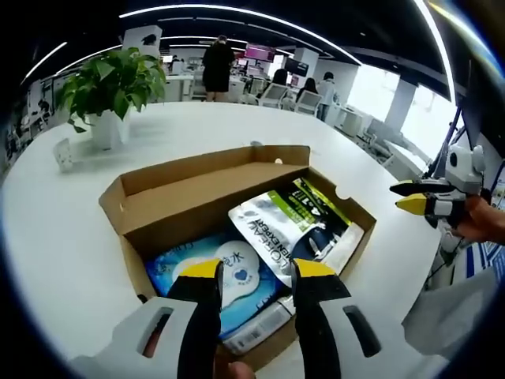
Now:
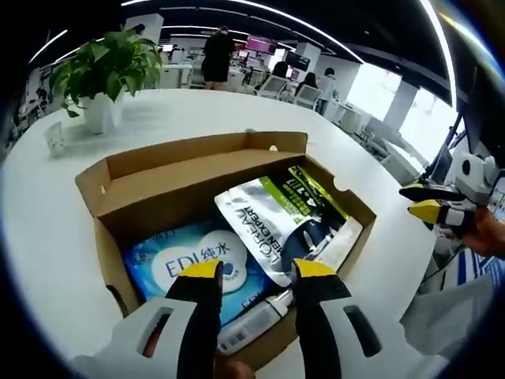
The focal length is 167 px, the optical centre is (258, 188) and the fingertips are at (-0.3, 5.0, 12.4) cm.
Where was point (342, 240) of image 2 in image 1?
[344, 245]
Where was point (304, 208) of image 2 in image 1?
[309, 217]
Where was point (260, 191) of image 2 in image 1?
[269, 204]
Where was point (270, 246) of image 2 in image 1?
[280, 253]
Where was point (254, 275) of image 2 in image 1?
[266, 280]
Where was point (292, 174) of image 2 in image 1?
[297, 186]
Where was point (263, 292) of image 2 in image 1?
[275, 294]
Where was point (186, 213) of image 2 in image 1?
[203, 227]
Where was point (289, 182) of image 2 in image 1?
[294, 194]
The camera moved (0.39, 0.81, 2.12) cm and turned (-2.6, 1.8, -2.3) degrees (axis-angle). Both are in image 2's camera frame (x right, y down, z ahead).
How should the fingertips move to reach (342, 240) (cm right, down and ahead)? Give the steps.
Same point in image 1: (344, 245)
Lens distortion: too large to triangulate
Depth by eye ≈ 17.8 cm
Right of the camera ≈ 10.1 cm
Down from the camera ≈ 6.3 cm
From the fingertips = (right, down, depth) − fingertips = (10.1, 6.3, 17.8) − (-0.3, 5.0, 12.4) = (10.4, 1.3, 5.4) cm
If I closed now, would that point be between the fingertips? no
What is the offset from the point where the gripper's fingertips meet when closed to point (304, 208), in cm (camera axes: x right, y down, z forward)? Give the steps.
Same point in image 1: (309, 217)
Lens distortion: small
Corrected for the turn = (309, 217) rotated by (2.6, -1.8, 2.3) degrees = (302, 211)
Shift in y = 211 − 208 = 3 px, too small to triangulate
Depth by eye ≈ 20.5 cm
Right of the camera ≈ 5.9 cm
Down from the camera ≈ 2.5 cm
From the fingertips = (right, down, depth) − fingertips = (5.9, 2.5, 20.5) − (-0.3, 5.0, 12.4) = (6.2, -2.5, 8.1) cm
If I closed now, would that point be between the fingertips? no
